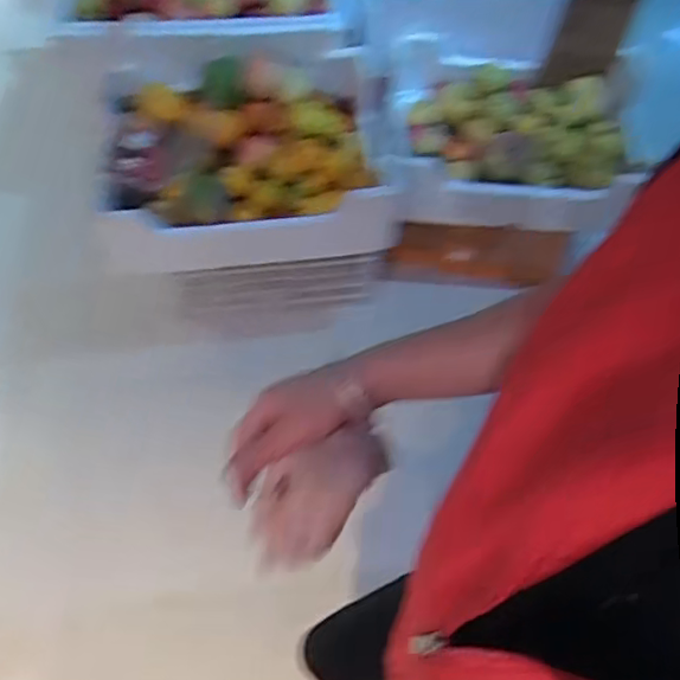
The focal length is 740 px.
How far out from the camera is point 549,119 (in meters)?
1.44

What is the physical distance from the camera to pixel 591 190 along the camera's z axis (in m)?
1.38

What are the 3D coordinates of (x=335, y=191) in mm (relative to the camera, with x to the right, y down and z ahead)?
(-8, -270, 1336)

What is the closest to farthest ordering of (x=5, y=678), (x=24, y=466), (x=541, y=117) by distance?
(x=5, y=678) → (x=541, y=117) → (x=24, y=466)

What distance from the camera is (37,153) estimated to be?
1.79 metres

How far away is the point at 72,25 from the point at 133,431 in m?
0.84

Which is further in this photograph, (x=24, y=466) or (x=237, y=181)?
(x=24, y=466)

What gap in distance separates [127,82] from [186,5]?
7.75 inches

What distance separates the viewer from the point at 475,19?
1.37 meters

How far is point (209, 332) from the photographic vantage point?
160.8 centimetres

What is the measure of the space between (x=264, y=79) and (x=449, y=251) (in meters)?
0.52

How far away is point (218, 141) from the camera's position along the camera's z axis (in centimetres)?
139.9

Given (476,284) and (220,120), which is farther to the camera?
(476,284)

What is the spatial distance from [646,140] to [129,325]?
3.540 feet

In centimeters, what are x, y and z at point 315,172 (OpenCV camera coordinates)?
(-4.5, -30.8, 135.1)

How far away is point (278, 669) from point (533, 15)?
4.188 ft

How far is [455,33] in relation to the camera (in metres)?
1.41

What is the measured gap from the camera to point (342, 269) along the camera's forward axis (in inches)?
62.06

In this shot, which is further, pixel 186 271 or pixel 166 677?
pixel 186 271

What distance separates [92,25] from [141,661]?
118.0 cm

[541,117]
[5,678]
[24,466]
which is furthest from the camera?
[24,466]

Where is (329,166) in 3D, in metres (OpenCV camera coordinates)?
(-0.019, -0.318, 1.350)

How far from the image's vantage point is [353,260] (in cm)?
150.4
